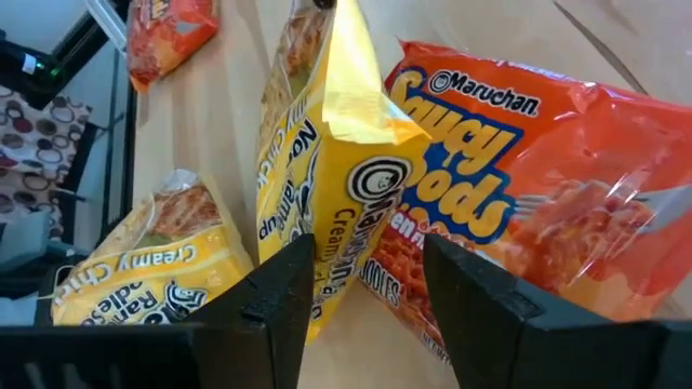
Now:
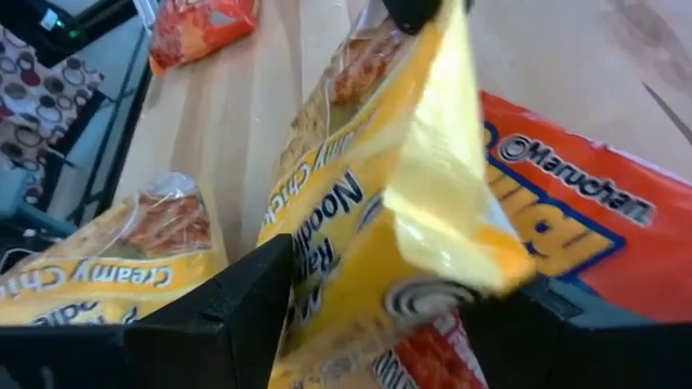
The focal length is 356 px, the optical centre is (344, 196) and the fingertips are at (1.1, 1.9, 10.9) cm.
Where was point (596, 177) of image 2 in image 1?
[501, 89]
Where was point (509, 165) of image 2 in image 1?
[438, 96]
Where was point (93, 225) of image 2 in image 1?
[122, 226]
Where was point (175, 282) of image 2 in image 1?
[199, 254]
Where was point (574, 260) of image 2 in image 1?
[490, 156]
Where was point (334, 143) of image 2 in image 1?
[298, 104]
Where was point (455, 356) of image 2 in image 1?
[417, 249]
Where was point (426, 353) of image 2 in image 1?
[398, 254]
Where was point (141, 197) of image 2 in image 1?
[155, 195]
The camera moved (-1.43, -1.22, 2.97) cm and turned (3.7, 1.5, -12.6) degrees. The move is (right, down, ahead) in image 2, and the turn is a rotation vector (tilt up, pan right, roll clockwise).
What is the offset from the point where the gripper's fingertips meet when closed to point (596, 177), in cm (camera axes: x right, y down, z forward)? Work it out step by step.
In image 1: (501, 89)
Lens distortion: small
Without the rotation = (501, 89) rotated by (-3.7, -1.5, 12.6) degrees = (504, 149)
Parallax in x = 504 − 596 = -92 px
Pixels from centre = 504 − 344 = 160 px
Depth = (focal length × move right − pixels from centre × move ahead) / parallax = (356 × (-1.43) − 160 × 2.97) / (-92) = (-509.08 − 475.2) / (-92) = -984.28 / (-92) = 10.7 cm
Right of the camera = (x − centre x) × depth / focal length = (596 − 344) × 10.7 / 356 = 7.6 cm
Down from the camera = (y − centre y) × depth / focal length = (177 − 196) × 10.7 / 356 = -0.6 cm
Offset = (right, down, depth) − fingertips = (7.6, -0.6, 10.7) − (1.1, 1.9, 10.9) = (6.5, -2.5, -0.2) cm
Would the fingertips close on that exact spot? no
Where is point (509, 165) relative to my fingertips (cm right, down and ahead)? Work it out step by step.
In image 1: (438, 96)
Lens distortion: small
Without the rotation = (438, 96) rotated by (-3.7, -1.5, 12.6) degrees = (444, 142)
Parallax in x = 444 − 509 = -65 px
Pixels from centre = 444 − 344 = 100 px
Depth = (focal length × move right − pixels from centre × move ahead) / parallax = (356 × (-1.43) − 100 × 2.97) / (-65) = (-509.08 − 297) / (-65) = -806.08 / (-65) = 12.4 cm
Right of the camera = (x − centre x) × depth / focal length = (509 − 344) × 12.4 / 356 = 5.7 cm
Down from the camera = (y − centre y) × depth / focal length = (165 − 196) × 12.4 / 356 = -1.1 cm
Offset = (right, down, depth) − fingertips = (5.7, -1.1, 12.4) − (1.1, 1.9, 10.9) = (4.6, -3.0, 1.5) cm
Would the fingertips close on that exact spot? no
